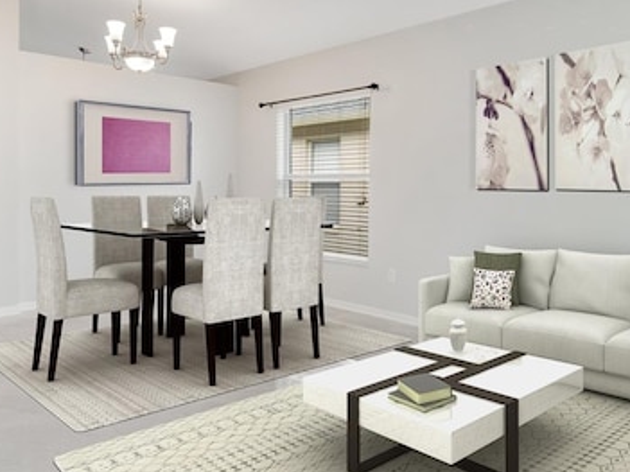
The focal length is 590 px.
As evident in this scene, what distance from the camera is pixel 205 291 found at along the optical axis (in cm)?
360

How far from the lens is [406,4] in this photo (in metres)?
4.71

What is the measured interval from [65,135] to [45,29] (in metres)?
1.85

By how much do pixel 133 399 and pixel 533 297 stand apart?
259 centimetres

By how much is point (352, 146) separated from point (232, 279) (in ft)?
8.55

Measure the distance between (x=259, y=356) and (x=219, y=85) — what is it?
4.31 metres

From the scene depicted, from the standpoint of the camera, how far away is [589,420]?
2963mm

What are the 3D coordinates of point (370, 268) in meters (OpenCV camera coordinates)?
(0.54, 0.30, 5.64)

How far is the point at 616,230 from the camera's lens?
3884mm

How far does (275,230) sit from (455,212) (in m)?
1.71

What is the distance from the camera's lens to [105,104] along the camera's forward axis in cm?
621

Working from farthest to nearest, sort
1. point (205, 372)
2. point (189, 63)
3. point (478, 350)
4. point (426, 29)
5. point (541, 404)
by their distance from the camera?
point (189, 63)
point (426, 29)
point (205, 372)
point (478, 350)
point (541, 404)

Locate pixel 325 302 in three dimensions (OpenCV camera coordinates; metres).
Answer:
(0.12, 0.67, 6.09)

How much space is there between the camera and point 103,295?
12.9 ft

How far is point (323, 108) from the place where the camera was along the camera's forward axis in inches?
242

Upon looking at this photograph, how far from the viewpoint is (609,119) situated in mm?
3847

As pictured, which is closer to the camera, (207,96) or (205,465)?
(205,465)

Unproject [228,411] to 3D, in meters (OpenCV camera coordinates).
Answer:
(-0.44, 0.91, 3.18)

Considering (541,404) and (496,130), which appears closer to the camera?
(541,404)

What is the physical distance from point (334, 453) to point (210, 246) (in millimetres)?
1451

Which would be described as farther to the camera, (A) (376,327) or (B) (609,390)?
(A) (376,327)

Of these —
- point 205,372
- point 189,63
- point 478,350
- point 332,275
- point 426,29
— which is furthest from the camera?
point 189,63

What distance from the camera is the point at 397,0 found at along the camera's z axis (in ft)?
15.4
